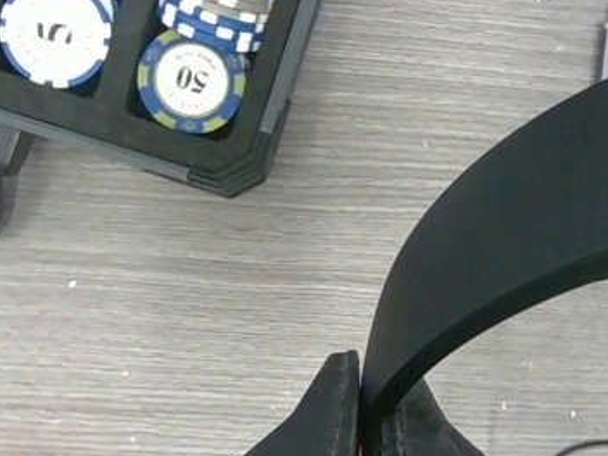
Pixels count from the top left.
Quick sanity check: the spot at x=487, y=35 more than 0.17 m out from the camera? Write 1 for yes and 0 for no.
1
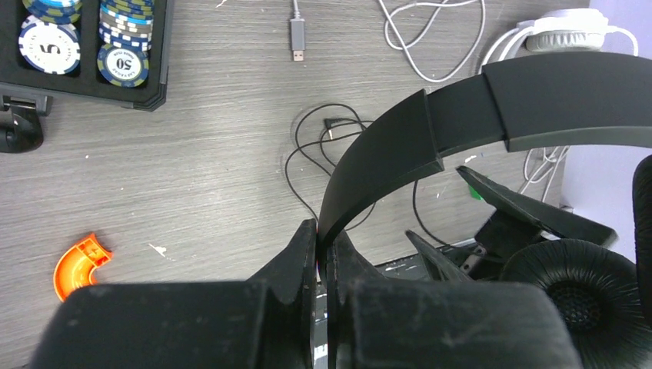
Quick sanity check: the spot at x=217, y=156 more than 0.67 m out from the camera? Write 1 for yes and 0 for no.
0
